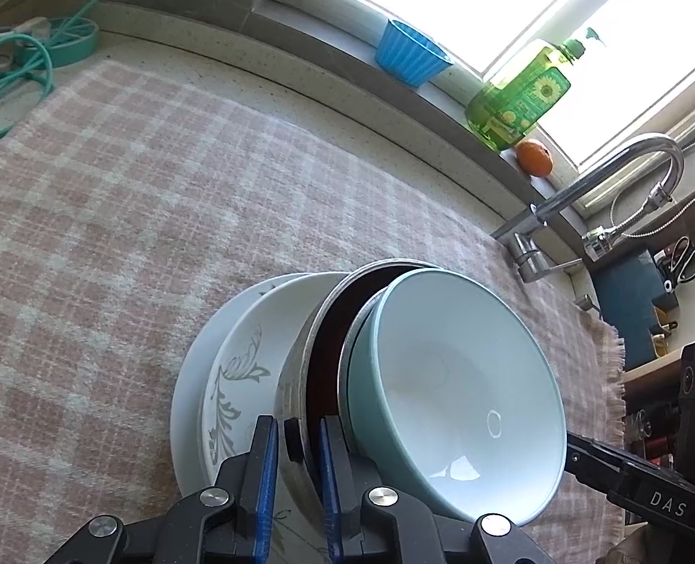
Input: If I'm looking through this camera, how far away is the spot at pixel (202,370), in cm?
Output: ~16.6 cm
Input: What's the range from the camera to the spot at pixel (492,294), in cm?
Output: ~16.6 cm
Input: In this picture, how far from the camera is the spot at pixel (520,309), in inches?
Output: ~16.9 in
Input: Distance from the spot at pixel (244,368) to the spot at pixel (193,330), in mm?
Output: ~50 mm
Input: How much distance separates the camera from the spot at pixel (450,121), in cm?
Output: ~50.2 cm
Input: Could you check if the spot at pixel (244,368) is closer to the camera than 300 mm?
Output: yes
